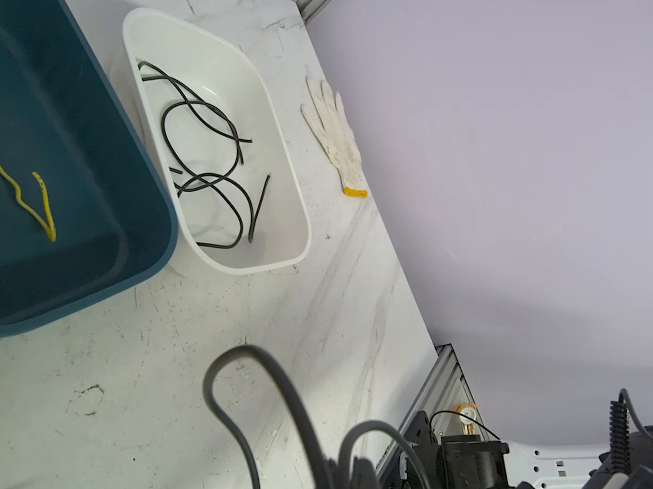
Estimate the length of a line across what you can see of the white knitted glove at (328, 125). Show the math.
Physical size ≈ 21.6 cm
Edges: (311, 77), (353, 196)
Apparent size = sqrt((353 - 311)^2 + (196 - 77)^2) = 126 px
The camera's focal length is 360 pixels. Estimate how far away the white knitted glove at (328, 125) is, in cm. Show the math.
Depth = focal length * physical size / apparent size = 360 * 21.6 / 126 = 61.7 cm
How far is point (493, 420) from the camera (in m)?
0.81
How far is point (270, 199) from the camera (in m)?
0.45
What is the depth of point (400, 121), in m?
0.71
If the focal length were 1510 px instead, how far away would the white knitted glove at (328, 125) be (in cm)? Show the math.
Depth = focal length * physical size / apparent size = 1510 * 21.6 / 126 = 258.9 cm
